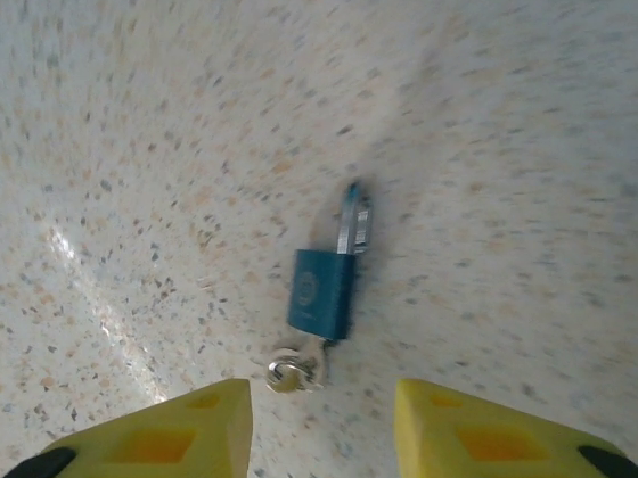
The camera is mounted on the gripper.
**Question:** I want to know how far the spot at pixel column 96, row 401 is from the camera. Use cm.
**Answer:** I'd estimate 14.5 centimeters.

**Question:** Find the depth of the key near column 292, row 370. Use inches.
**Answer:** That's 5.7 inches.

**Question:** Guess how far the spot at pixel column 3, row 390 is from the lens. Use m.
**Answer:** The camera is 0.145 meters from the spot at pixel column 3, row 390.

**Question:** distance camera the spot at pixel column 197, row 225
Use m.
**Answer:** Depth: 0.148 meters.

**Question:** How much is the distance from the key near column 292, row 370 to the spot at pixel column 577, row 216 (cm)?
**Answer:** I get 10.7 centimeters.

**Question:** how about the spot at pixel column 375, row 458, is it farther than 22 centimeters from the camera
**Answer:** no

